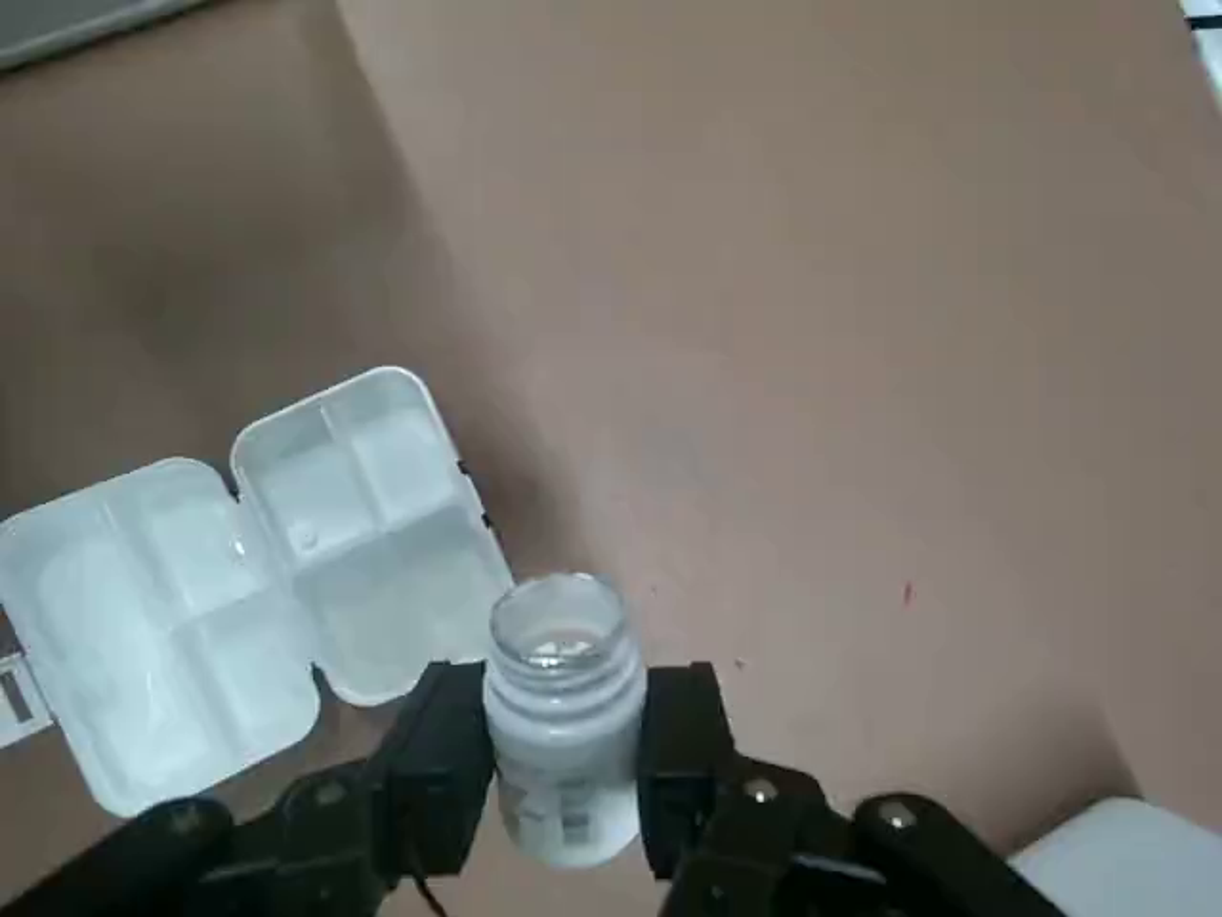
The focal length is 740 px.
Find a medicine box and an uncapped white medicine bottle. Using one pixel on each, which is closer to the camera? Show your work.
Medicine box: pixel (251, 575), depth: about 26.1 cm
Uncapped white medicine bottle: pixel (556, 713), depth: about 11.5 cm
Comparison: 11.5 < 26.1
Closer: uncapped white medicine bottle
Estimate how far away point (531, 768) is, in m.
0.120
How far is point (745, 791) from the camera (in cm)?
10.1
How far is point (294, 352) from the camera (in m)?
0.277
